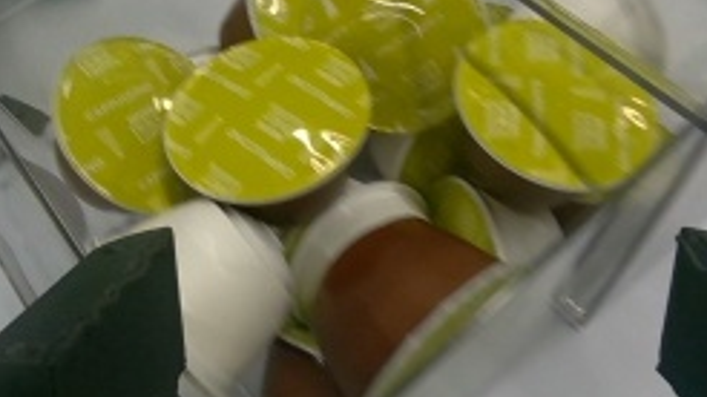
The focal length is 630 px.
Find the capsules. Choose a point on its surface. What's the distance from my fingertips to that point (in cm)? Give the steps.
Where the fingertips would meet: at (416, 260), depth ≈ 11.2 cm
Capsules: at (271, 119), depth ≈ 15.6 cm
Forward = object depth - fingertip depth = 15.6 - 11.2 = 4.4 cm
Right of the fingertips ≈ -3.3 cm
Down from the fingertips ≈ -3.2 cm
Straight-line distance = √(forward² + right² + down²) = √(4.4² + (-3.3)² + (-3.2)²) = 6.4 cm
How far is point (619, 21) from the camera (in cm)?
17.6
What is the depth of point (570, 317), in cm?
21.4
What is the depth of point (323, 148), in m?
0.15
